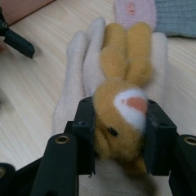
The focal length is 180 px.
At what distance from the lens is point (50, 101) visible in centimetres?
21.1

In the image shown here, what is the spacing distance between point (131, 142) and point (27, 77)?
0.197 m

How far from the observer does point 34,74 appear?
0.237m

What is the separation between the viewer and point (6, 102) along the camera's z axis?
8.75 inches

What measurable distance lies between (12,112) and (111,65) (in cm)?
15.9

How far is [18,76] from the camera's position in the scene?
0.240 m

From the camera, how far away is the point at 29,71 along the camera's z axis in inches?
9.50

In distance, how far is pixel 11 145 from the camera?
0.193 metres

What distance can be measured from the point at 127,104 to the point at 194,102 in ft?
0.428

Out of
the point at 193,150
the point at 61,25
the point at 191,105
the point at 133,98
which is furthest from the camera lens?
the point at 61,25

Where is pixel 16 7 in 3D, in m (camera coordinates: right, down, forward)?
(-0.130, -0.144, 0.281)

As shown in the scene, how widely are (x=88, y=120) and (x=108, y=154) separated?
0.079 feet

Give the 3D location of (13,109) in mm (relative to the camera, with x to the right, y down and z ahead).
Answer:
(-103, 14, 215)

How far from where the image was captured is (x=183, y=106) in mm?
182

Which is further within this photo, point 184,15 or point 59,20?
point 59,20

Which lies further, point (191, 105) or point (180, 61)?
point (180, 61)

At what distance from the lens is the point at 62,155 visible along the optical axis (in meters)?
0.061
